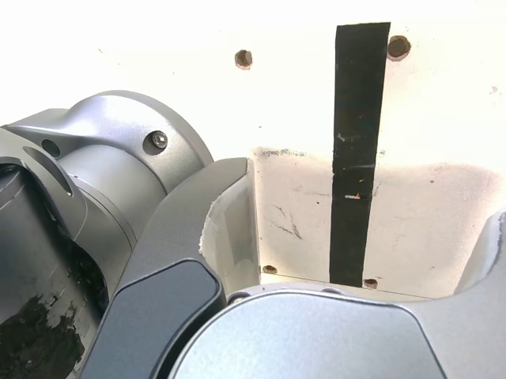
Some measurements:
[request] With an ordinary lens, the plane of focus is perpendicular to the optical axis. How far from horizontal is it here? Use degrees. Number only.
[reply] 37
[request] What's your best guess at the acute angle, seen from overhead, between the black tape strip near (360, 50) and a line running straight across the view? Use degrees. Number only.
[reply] 84
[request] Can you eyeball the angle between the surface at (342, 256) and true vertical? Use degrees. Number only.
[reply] 90
